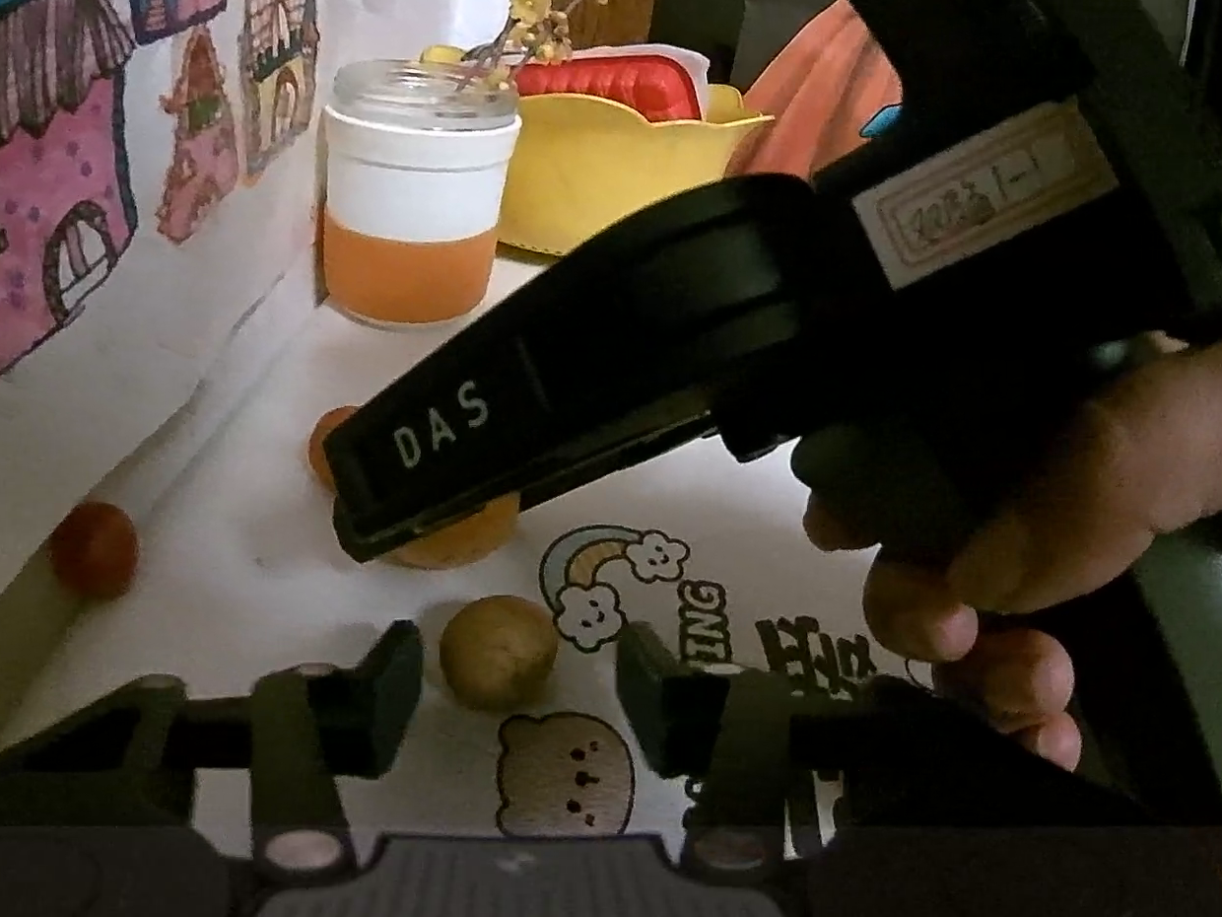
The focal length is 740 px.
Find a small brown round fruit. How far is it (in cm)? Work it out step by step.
Location: (498, 647)
Endpoints: (440, 653), (556, 653)
Size in the image = 556 - 440 = 116 px
True size ≈ 2.7 cm
Distance = focal length × true size / size in the image = 740 × 2.7 / 116 = 17.2 cm
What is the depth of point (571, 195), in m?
0.347
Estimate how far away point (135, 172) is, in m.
0.148
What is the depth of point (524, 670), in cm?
16.1
